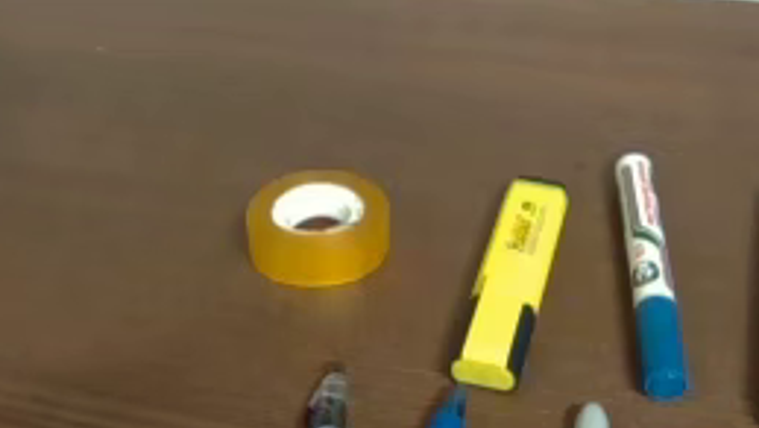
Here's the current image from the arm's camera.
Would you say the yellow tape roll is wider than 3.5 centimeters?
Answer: Yes
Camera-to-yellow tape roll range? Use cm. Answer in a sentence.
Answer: The depth is 38.4 centimeters.
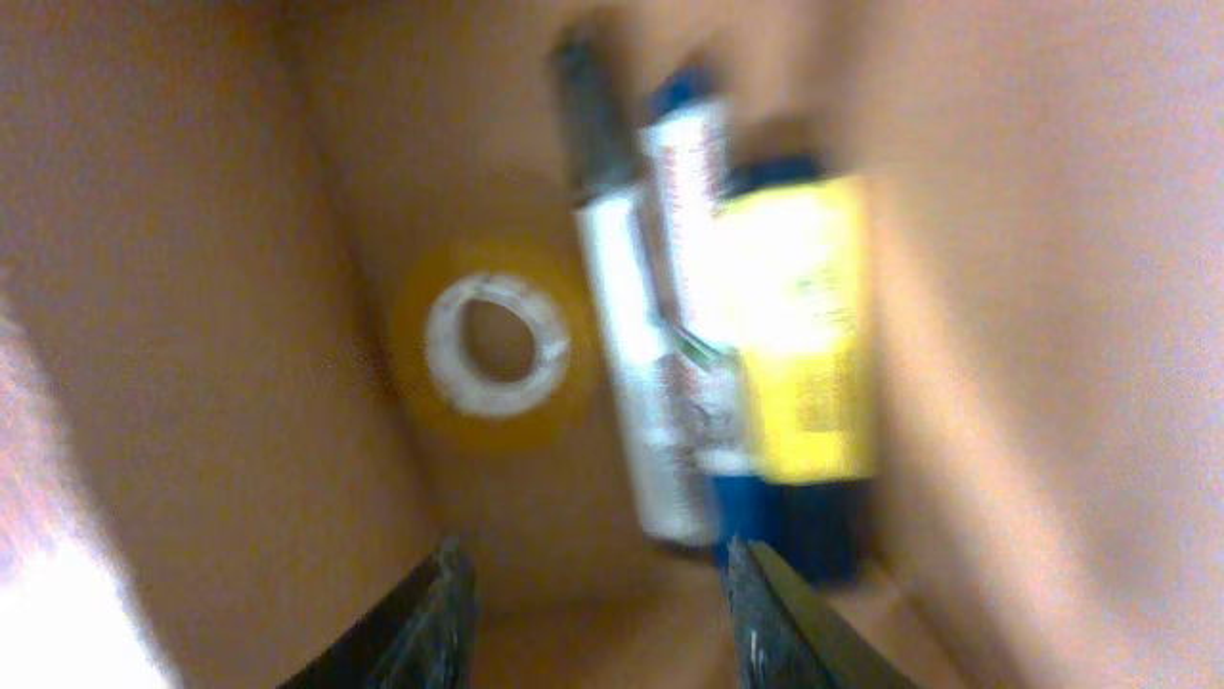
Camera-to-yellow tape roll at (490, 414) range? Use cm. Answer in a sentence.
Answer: The depth is 17.0 centimeters.
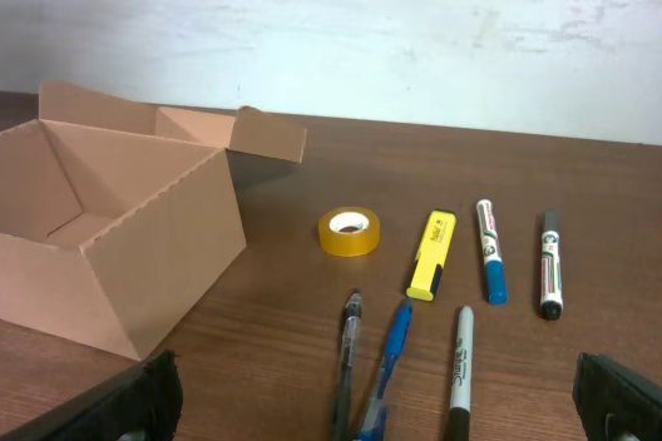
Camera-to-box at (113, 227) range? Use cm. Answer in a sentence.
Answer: The depth is 23.1 centimeters.
